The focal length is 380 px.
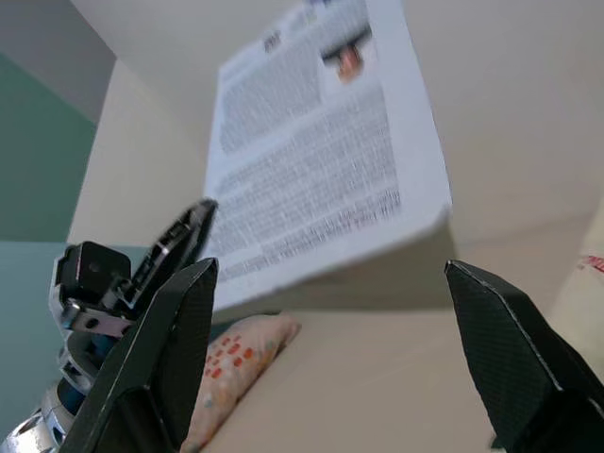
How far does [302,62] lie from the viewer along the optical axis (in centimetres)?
27.4

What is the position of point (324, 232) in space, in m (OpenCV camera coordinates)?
(0.012, 0.006, 0.194)

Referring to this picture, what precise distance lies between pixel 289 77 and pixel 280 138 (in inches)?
2.37

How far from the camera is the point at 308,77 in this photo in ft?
0.86

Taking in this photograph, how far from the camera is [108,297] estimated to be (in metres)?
0.25

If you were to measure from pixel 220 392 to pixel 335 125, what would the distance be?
1075 mm

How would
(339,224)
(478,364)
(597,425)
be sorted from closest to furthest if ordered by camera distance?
(597,425)
(478,364)
(339,224)

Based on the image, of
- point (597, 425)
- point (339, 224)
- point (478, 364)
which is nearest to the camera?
point (597, 425)

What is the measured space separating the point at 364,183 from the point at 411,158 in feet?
0.08

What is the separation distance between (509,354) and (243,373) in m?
1.16

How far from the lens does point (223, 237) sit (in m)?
0.23

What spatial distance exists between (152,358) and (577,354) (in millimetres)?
78

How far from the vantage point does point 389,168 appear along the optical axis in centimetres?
19.1

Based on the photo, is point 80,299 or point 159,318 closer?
point 159,318

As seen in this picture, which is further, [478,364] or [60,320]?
[60,320]

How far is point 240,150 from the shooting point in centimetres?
26.2

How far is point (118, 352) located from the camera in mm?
74

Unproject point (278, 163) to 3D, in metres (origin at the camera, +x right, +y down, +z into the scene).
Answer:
(-0.013, -0.035, 0.230)

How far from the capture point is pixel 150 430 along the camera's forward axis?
0.07m

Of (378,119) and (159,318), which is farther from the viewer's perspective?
(378,119)

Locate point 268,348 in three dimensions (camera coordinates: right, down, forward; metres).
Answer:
(-0.097, 0.394, 1.189)

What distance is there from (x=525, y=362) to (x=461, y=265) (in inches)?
1.40

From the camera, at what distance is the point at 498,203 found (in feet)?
2.74
